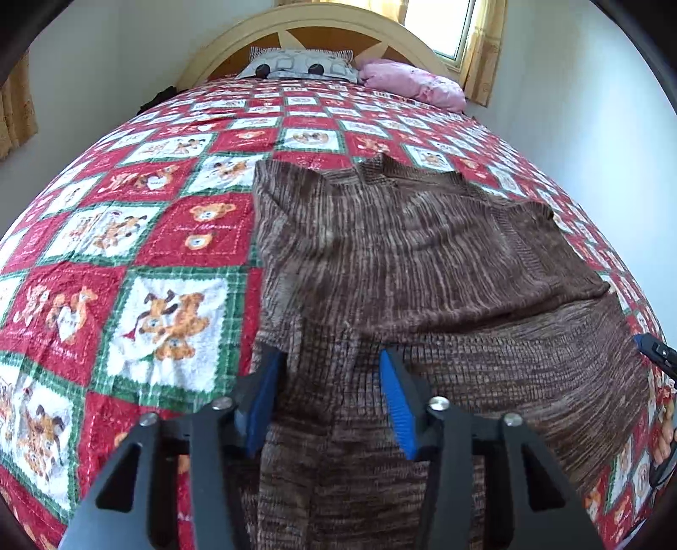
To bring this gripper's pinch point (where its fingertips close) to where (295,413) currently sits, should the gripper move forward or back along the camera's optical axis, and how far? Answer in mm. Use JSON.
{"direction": "back", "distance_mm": 29}

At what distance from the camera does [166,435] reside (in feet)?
0.191

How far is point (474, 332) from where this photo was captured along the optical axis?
0.483 ft

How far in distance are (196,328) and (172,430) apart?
0.076m

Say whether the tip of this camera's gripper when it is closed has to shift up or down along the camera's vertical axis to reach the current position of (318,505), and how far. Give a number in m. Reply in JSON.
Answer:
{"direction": "down", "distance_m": 0.056}

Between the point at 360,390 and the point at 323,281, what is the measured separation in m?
0.065

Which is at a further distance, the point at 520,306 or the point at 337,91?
the point at 337,91

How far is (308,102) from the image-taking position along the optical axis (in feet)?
1.809

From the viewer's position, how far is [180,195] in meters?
0.213

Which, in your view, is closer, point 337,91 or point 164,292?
point 164,292

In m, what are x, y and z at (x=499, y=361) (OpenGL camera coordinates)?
(0.102, -0.044, -0.130)

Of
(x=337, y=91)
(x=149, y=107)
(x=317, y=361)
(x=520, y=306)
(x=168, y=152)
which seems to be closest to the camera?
(x=317, y=361)

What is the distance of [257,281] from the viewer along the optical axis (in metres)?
0.157

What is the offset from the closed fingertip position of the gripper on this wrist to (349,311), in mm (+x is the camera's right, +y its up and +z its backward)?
(10, 23, -11)

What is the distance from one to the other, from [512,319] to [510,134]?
2.367 metres

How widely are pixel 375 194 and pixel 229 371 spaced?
0.197 metres

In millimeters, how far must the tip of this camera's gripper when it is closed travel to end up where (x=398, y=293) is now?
61

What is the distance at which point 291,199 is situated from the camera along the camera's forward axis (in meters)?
0.203

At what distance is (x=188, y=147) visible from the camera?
291 millimetres

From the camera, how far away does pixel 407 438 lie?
6.9 centimetres

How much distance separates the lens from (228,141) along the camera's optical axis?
0.307 m

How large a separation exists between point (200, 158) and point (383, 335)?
301 mm

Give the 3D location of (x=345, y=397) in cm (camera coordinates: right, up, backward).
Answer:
(0.6, -5.0, -11.2)

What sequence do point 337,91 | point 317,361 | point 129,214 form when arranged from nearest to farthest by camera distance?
point 317,361 → point 129,214 → point 337,91

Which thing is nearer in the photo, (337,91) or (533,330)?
(533,330)

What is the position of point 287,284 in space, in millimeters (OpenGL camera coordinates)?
(-24, 2, -139)

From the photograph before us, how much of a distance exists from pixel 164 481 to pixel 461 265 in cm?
21.8
